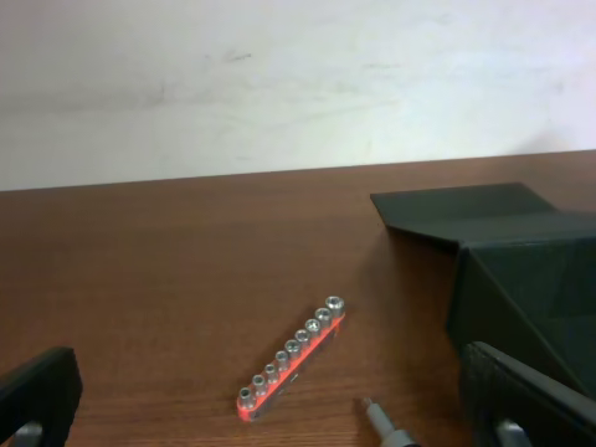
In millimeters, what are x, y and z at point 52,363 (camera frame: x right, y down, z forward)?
(-52, 29, 81)

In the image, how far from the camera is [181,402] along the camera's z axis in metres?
0.282

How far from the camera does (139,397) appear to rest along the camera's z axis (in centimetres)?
28.5

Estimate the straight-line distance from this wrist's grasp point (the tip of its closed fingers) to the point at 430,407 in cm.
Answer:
22.3

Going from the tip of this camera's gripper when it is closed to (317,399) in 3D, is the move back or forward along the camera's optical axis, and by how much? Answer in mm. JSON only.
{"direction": "forward", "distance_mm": 187}

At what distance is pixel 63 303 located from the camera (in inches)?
14.86

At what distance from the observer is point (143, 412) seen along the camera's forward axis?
0.275m

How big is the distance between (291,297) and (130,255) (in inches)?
7.83

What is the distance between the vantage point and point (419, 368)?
0.998 ft

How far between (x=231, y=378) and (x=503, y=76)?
0.544 metres

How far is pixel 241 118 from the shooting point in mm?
585

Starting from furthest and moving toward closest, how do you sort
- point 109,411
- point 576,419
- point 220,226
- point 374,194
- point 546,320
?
point 374,194, point 220,226, point 546,320, point 109,411, point 576,419

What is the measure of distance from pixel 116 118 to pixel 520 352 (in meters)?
0.563

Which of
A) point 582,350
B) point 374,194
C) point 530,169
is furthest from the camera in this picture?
point 530,169

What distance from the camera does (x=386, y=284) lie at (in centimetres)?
38.8

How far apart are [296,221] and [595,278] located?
293mm

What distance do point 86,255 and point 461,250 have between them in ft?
1.290

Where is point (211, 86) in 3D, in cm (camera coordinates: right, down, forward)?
(-12.2, -19.3, 55.8)

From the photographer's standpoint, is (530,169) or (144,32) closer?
(144,32)

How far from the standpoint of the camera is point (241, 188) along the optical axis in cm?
58.7

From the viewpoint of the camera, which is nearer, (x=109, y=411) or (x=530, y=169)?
(x=109, y=411)

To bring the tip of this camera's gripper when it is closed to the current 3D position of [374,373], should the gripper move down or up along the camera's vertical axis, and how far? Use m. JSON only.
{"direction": "down", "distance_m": 0.077}

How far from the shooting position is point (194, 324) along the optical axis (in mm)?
350

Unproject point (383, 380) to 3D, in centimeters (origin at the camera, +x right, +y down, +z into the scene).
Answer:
(6.1, 11.3, 29.5)

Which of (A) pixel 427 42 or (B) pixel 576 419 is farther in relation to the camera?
(A) pixel 427 42

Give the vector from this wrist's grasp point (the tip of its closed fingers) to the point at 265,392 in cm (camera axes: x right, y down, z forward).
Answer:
(-1.5, 8.2, 17.8)

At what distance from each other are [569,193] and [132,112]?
0.595 metres
